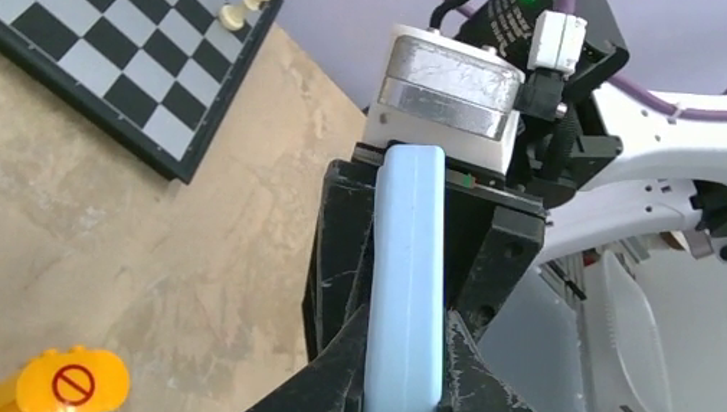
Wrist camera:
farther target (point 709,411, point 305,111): point 709,411
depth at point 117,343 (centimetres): 44
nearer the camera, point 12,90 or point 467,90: point 467,90
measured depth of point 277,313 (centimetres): 56
